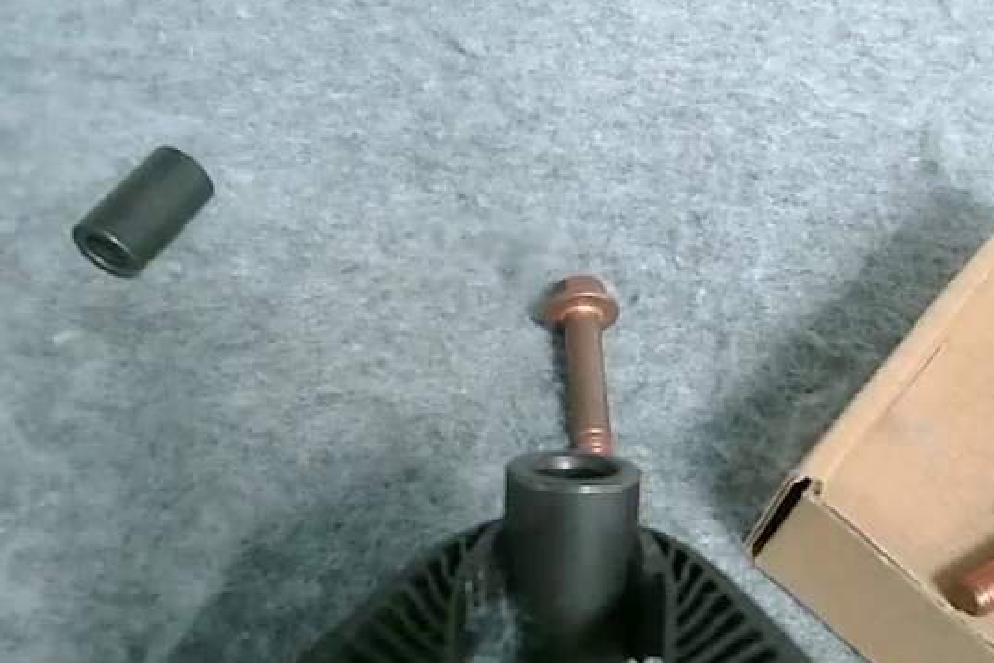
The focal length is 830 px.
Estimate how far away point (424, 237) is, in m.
0.235
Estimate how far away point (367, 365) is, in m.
0.208
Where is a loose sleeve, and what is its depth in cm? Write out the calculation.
Position in the image: (141, 212)
Edges: (93, 263), (195, 160)
Span in pixels = sqrt((195 - 93)^2 + (263 - 160)^2) = 145 px
Real span: about 3.7 cm
Distance = focal length * real span / span in pixels = 830 * 3.7 / 145 = 21.2 cm
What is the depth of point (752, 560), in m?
0.195
